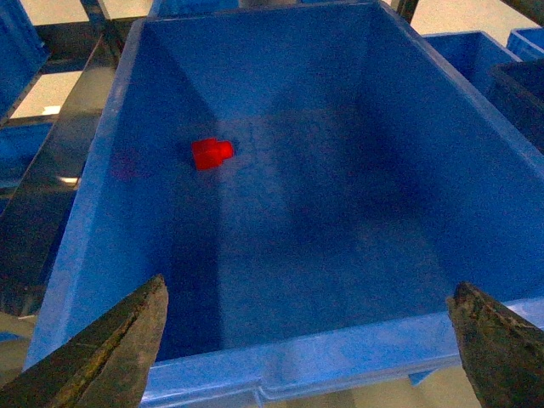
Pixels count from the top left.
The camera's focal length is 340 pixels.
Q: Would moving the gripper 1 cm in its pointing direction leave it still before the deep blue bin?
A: Yes
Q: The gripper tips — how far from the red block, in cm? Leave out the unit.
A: 42.6
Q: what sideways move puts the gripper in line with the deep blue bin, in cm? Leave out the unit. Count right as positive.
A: +2.0
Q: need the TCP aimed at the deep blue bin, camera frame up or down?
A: down
